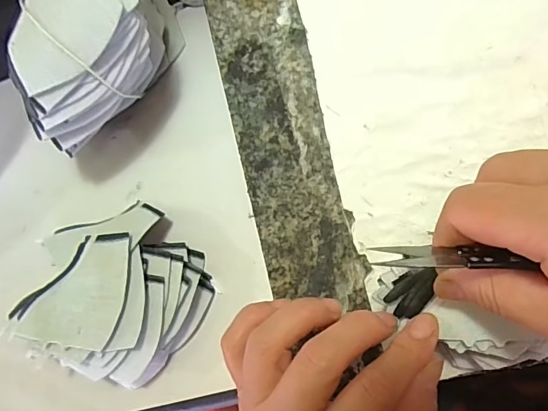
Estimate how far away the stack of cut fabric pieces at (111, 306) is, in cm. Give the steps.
Edges: (158, 208), (77, 373)
Real span ≈ 12.3 cm
Span in the image = √((158 - 77)² + (373 - 208)²) = 184 px
Focal length ≈ 440 px
Distance = focal length × real span / span in the image = 440 × 12.3 / 184 = 29.4 cm
